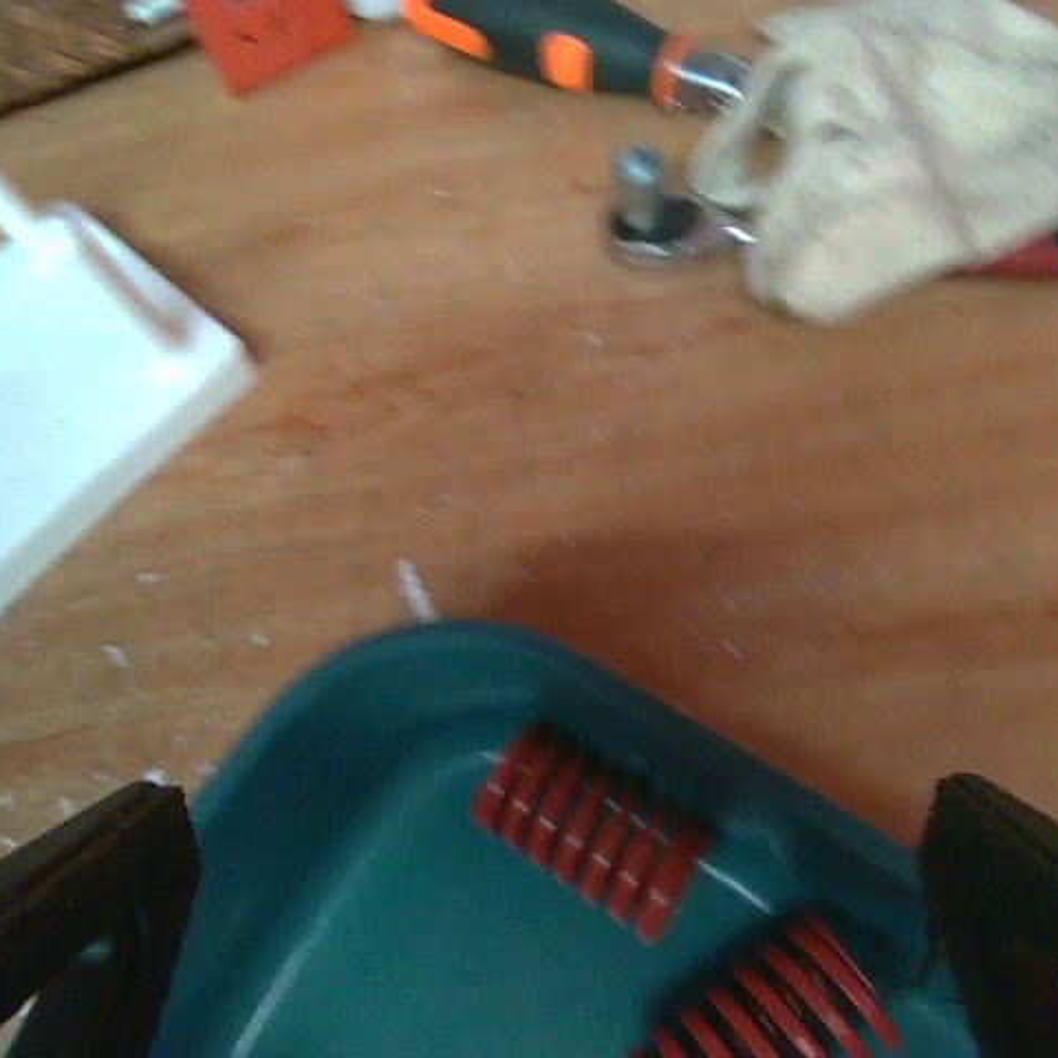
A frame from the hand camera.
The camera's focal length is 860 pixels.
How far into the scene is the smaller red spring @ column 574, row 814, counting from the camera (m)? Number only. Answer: 0.195
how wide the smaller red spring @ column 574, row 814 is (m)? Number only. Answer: 0.028
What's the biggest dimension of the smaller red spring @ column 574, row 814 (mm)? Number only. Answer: 50
